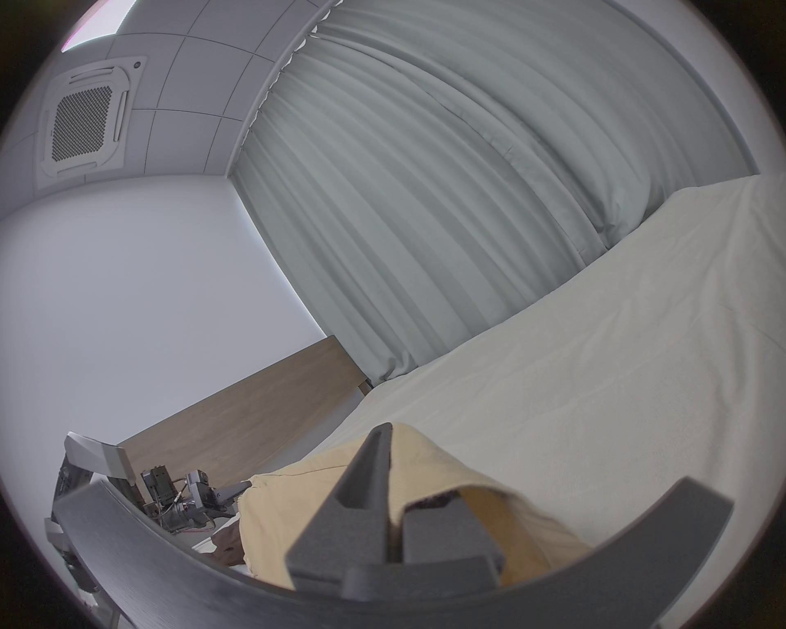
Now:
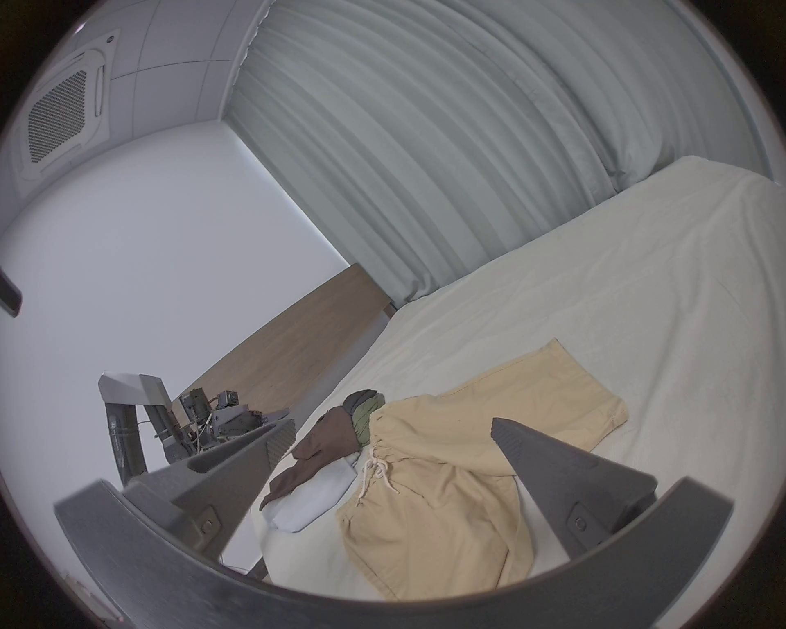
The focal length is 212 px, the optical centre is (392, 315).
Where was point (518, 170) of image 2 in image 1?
[496, 238]
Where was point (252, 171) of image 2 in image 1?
[245, 232]
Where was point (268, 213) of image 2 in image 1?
[251, 275]
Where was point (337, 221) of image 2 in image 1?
[316, 291]
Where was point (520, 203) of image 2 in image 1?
[501, 273]
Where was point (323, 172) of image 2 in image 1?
[307, 240]
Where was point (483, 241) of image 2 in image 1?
[463, 316]
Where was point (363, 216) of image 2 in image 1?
[341, 288]
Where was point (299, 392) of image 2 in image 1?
[245, 470]
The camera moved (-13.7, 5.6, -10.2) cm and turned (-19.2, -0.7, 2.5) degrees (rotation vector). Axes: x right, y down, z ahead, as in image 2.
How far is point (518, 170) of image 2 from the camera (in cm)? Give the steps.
In image 1: (496, 238)
Lens distortion: too large to triangulate
Depth ≈ 77.5 cm
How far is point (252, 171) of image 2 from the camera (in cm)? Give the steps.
In image 1: (245, 232)
Lens distortion: too large to triangulate
Depth ≈ 130.8 cm
